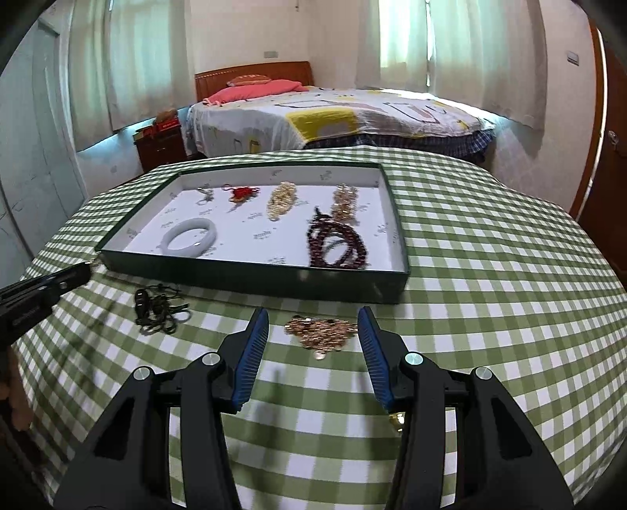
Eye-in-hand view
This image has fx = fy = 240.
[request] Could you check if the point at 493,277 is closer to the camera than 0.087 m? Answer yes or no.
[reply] no
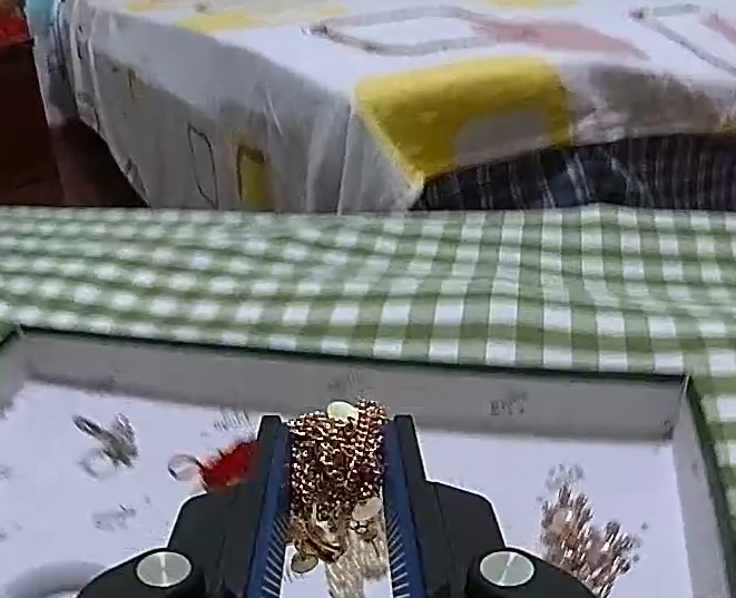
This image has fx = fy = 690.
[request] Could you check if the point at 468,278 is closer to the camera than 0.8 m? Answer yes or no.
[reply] yes
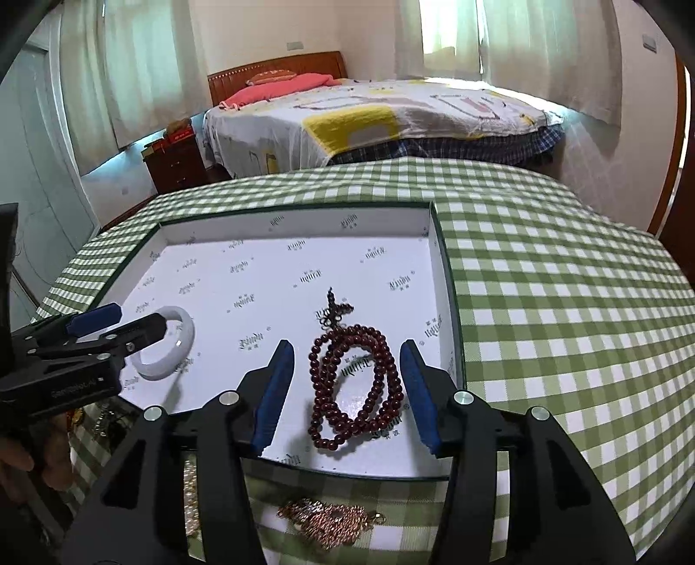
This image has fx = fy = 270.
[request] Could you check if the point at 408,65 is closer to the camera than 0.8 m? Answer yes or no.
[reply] no
